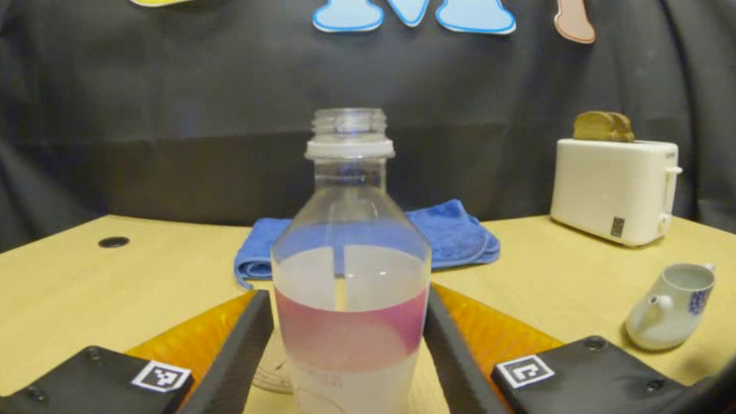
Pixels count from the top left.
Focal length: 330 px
which one is more distant pixel (x=246, y=203) or pixel (x=363, y=245)
Options: pixel (x=246, y=203) | pixel (x=363, y=245)

pixel (x=246, y=203)

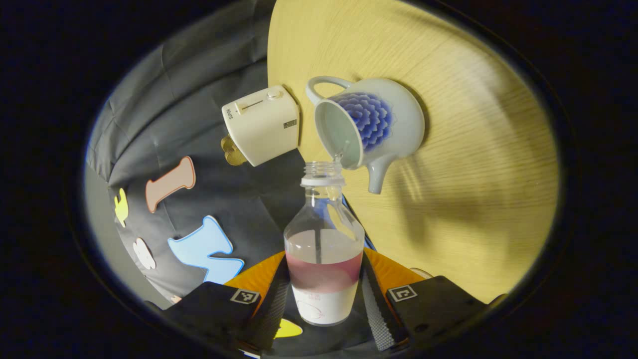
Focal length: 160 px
which one is more distant pixel (x=255, y=253) or pixel (x=247, y=281)
Options: pixel (x=255, y=253) | pixel (x=247, y=281)

pixel (x=255, y=253)

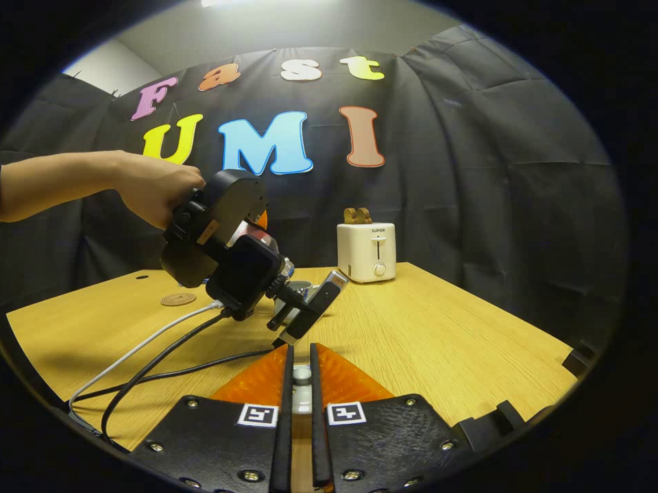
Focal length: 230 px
which one is more distant pixel (x=338, y=200) or pixel (x=410, y=385)
Options: pixel (x=338, y=200) | pixel (x=410, y=385)

pixel (x=338, y=200)

